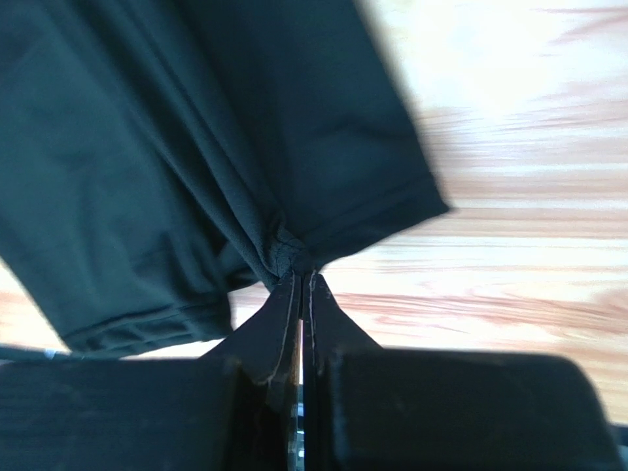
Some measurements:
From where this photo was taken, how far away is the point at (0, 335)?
about 28.8 centimetres
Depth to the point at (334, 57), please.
about 16.1 centimetres
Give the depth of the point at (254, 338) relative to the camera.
about 8.7 centimetres
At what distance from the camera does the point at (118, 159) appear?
about 20.1 centimetres
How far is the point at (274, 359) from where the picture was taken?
about 7.4 centimetres
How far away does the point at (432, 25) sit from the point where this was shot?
about 15.1 centimetres
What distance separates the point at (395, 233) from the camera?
about 19.1 centimetres
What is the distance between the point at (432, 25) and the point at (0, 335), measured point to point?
about 33.1 centimetres
